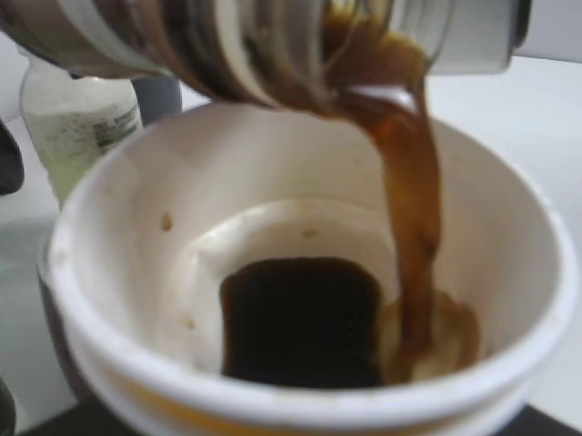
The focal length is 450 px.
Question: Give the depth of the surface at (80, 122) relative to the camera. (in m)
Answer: 0.221 m.

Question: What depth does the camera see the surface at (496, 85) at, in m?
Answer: 0.478 m.

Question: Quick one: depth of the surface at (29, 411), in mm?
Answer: 193 mm.

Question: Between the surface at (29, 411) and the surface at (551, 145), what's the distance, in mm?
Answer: 400 mm.

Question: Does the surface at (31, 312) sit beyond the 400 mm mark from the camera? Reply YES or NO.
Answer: NO.

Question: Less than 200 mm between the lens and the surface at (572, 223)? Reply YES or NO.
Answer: NO.

